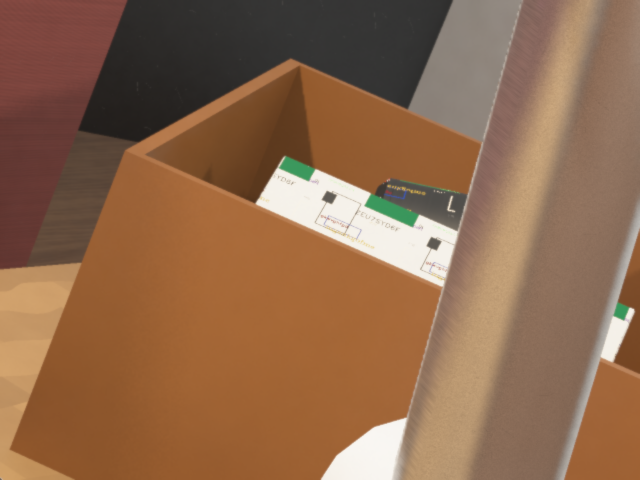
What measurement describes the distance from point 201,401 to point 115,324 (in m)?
0.06

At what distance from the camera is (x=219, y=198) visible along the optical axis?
49.47 inches

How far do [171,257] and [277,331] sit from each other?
65 millimetres

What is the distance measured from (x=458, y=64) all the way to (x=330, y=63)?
28.6cm

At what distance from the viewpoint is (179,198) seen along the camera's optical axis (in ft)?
4.14

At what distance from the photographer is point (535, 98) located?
95.8 centimetres

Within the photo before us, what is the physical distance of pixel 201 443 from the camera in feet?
4.21

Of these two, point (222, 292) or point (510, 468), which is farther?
point (222, 292)

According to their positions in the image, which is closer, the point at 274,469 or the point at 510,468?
the point at 510,468

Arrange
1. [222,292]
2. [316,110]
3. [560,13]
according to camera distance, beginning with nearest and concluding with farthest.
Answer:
[560,13]
[222,292]
[316,110]

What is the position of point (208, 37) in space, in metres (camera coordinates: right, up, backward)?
(-0.226, 0.410, -5.135)

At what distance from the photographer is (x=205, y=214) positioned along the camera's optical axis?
1259 mm

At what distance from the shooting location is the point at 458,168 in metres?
1.63

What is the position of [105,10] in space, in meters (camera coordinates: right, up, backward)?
(-0.158, 0.169, -1.866)

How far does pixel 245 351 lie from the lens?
1.27m

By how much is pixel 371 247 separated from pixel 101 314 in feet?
0.56

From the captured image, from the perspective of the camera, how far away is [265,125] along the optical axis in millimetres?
1608

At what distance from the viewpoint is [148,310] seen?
1275 millimetres

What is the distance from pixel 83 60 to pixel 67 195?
272.9cm

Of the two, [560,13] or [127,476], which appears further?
[127,476]

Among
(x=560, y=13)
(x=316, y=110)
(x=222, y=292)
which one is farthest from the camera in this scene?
(x=316, y=110)

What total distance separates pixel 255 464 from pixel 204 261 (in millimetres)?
107

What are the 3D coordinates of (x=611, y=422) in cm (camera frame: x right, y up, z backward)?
(14.2, -8.9, -123.8)
